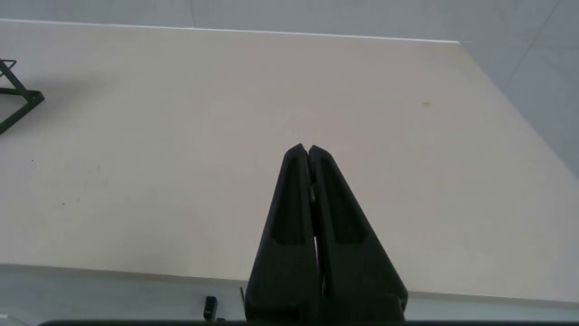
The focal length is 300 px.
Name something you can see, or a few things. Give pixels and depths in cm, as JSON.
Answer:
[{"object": "bare counter", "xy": [226, 136], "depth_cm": 42.2}]

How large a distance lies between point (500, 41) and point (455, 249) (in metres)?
0.609

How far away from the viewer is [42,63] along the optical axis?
53.6 cm

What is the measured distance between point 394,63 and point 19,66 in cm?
69.2

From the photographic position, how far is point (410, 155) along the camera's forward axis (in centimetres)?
41.1

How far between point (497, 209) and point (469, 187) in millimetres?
38

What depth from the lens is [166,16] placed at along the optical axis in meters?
0.672

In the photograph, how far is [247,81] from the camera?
0.512m

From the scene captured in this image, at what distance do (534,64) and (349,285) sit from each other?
91.7cm

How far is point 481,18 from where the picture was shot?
0.640 metres

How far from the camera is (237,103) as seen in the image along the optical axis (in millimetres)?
471

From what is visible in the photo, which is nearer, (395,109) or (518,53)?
(395,109)

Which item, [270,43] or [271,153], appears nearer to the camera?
[271,153]

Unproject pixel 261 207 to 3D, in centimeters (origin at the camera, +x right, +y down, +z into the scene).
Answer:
(-2.9, 5.1, 34.3)

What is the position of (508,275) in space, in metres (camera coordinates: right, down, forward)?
(0.226, 0.113, 0.296)

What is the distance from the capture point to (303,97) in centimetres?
49.2

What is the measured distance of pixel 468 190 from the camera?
0.371 m

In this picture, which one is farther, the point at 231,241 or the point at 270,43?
the point at 270,43
